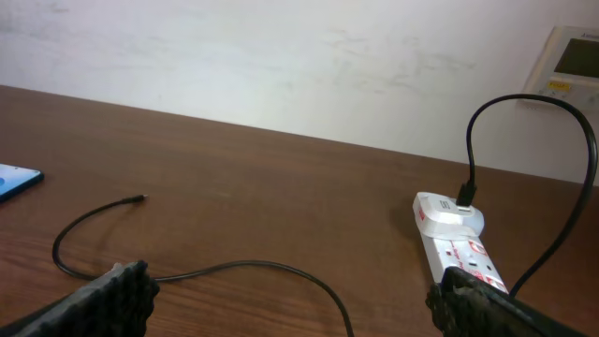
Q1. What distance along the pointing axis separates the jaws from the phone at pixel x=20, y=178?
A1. 26.2 cm along the approach axis.

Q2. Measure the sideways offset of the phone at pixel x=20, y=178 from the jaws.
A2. Just about 34.8 cm left.

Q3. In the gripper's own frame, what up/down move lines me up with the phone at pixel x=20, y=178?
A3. It's 9.7 cm down in the gripper's frame.

